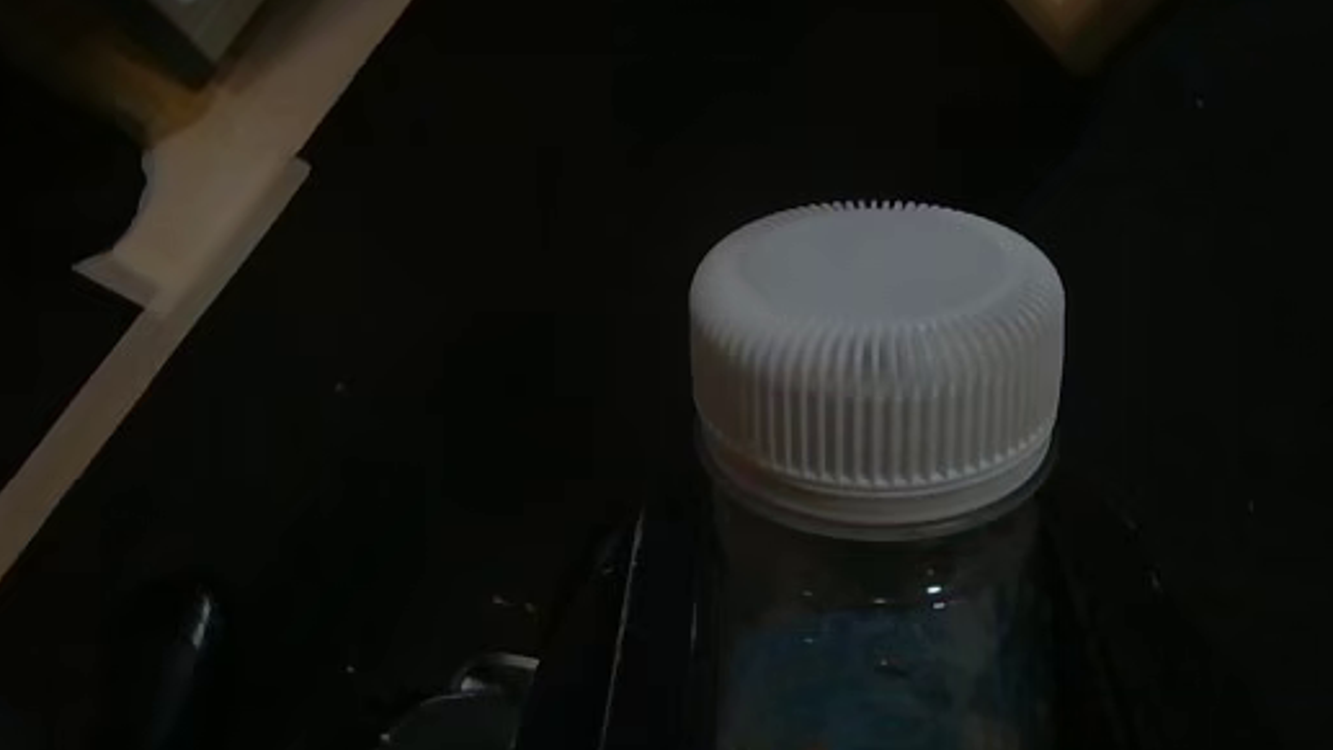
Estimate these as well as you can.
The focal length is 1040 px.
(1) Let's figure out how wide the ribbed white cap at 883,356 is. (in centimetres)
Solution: 2.7
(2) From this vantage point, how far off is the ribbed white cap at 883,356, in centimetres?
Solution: 6.8
